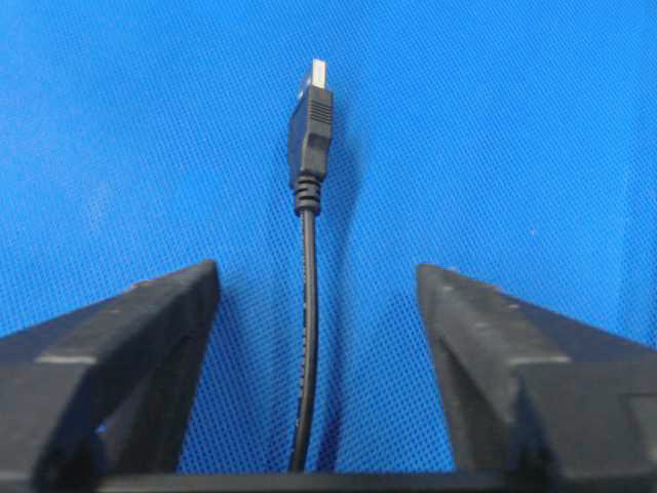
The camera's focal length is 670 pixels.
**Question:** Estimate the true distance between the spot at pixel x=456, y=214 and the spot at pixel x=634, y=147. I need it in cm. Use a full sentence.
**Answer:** The actual distance between the spot at pixel x=456, y=214 and the spot at pixel x=634, y=147 is close to 5.8 cm.

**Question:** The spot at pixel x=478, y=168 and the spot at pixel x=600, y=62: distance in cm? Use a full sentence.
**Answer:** The estimated distance from the spot at pixel x=600, y=62 to the spot at pixel x=478, y=168 is 5.5 cm.

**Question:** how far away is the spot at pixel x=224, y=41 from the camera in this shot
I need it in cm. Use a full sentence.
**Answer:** Seen from the camera, the spot at pixel x=224, y=41 lies at a depth of 18.7 cm.

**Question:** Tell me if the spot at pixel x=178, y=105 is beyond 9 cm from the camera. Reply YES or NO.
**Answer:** YES

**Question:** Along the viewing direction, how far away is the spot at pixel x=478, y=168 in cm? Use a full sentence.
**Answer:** The camera depth at the spot at pixel x=478, y=168 is 17.9 cm.

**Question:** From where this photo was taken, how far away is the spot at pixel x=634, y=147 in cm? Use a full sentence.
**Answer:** The spot at pixel x=634, y=147 lies at roughly 18.6 cm from the camera.

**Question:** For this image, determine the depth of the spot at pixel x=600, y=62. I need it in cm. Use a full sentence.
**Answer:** The spot at pixel x=600, y=62 appears at a camera distance of 19.6 cm.

